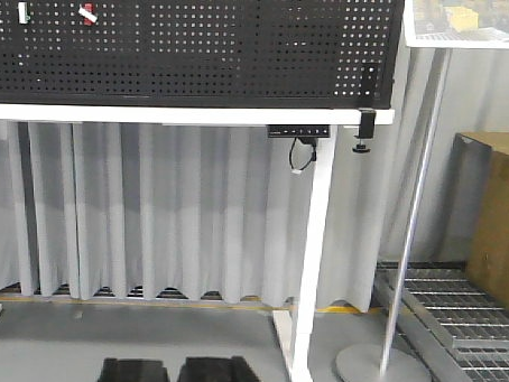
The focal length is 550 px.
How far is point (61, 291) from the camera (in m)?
2.157
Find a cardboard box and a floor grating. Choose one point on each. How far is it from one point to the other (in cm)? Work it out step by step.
Cardboard box: at (499, 224), depth: about 175.9 cm
Floor grating: at (477, 348), depth: about 156.0 cm
Offset in the image plane: about 39.9 cm
Depth offset = 175.9 - 156.0 = 19.9 cm
Straight-line distance = sqrt(offset in the image plane^2 + depth offset^2) = sqrt(39.9^2 + 19.9^2) = 44.6 cm
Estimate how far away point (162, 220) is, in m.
2.021
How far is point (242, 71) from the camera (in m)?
1.136
